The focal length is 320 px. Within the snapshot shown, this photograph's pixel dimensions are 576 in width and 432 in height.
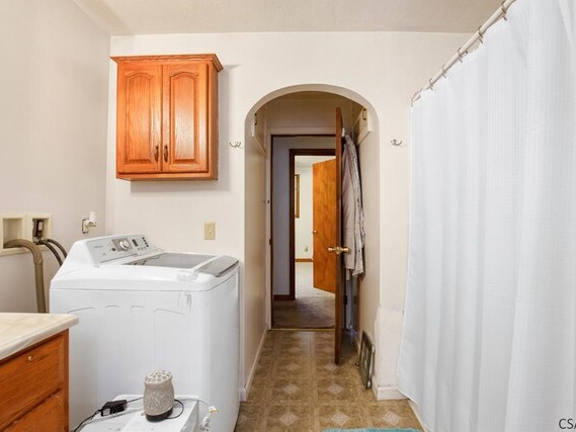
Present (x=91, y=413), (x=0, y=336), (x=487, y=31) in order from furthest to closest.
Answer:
(x=91, y=413)
(x=487, y=31)
(x=0, y=336)

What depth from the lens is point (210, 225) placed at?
2.11m

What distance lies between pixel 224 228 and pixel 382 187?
3.49ft

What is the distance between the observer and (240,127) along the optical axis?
2.11 meters

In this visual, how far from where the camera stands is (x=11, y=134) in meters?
1.46

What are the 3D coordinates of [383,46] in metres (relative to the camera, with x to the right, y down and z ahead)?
(0.62, -1.11, 2.07)

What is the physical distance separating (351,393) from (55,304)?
1832 millimetres

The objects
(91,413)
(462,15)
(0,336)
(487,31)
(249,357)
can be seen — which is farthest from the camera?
(249,357)

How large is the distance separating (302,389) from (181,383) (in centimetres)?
119

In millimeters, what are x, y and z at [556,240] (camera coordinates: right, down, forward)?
(676, 61, 781)

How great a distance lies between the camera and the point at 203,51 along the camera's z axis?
215cm

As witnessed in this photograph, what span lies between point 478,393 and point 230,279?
1177 millimetres

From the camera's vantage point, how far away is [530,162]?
31.5 inches

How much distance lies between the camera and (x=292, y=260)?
14.6ft

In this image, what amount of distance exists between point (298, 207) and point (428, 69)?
5631 millimetres

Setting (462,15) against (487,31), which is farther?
(462,15)

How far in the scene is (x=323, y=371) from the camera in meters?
2.49

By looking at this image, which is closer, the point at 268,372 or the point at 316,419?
the point at 316,419

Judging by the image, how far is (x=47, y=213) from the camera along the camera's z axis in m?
1.65

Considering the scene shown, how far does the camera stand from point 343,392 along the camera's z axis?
2.20 m

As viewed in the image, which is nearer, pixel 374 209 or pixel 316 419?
pixel 316 419

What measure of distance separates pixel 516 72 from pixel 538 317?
0.72 m

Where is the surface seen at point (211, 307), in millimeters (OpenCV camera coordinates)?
(-322, 383, 1365)
